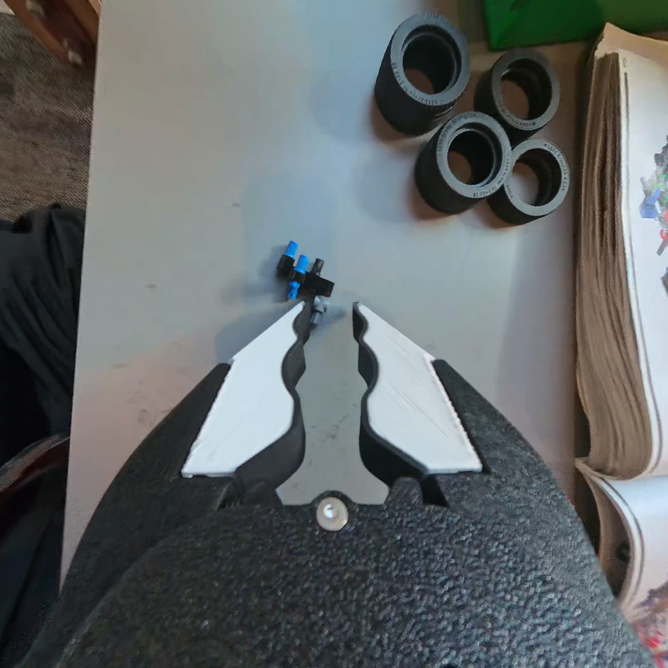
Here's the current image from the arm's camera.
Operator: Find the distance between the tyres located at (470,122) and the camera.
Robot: 13.9 centimetres
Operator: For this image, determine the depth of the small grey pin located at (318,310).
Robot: 15.2 centimetres
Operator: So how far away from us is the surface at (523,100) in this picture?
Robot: 16.5 centimetres
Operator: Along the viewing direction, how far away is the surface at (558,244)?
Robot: 17.6 centimetres
